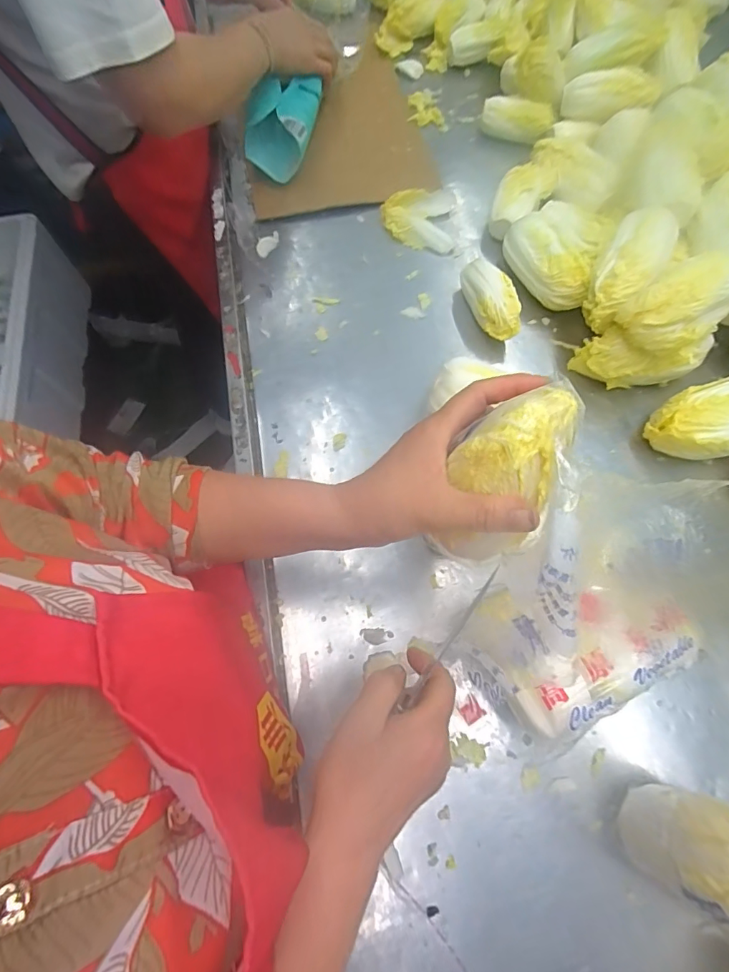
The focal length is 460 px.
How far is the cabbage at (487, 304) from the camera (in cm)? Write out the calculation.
Edges: (473, 260), (512, 337)
Actual size ≈ 10.9 cm
Apparent size = √((512 - 473)² + (337 - 260)²) = 86 px
Distance = focal length × actual size / apparent size = 460 × 10.9 / 86 = 58.3 cm
